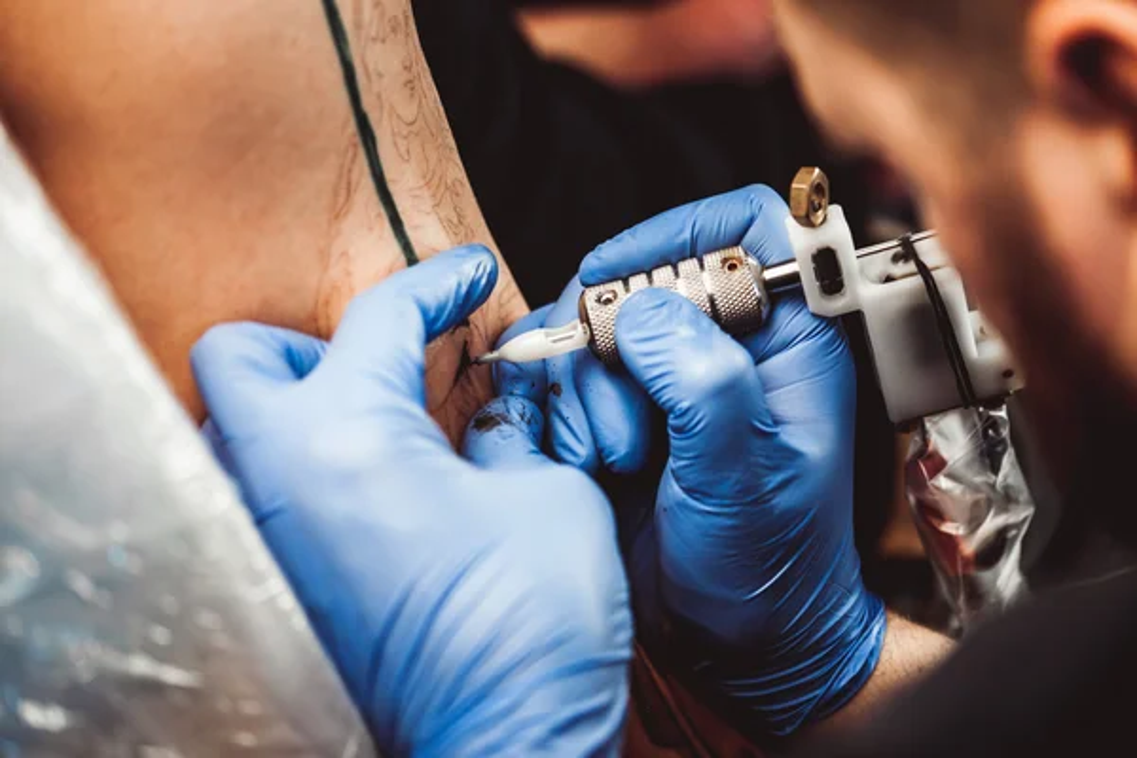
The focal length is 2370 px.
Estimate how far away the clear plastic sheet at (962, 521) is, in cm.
72.1
